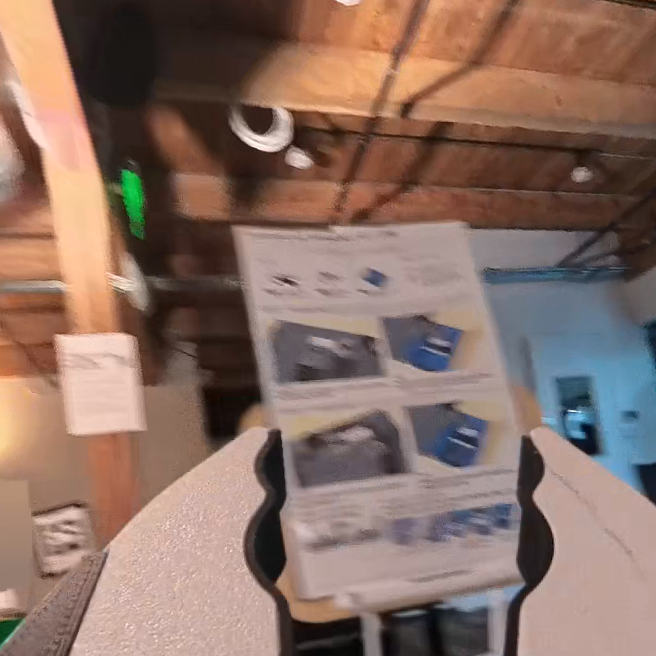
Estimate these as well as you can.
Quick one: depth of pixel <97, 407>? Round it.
9ft
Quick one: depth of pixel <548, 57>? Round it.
13ft
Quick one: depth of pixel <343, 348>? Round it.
2ft
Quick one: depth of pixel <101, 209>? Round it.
10ft
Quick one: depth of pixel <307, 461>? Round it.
2ft
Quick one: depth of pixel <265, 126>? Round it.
12ft
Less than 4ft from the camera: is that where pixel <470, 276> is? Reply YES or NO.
YES
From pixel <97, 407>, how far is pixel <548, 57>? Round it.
11ft
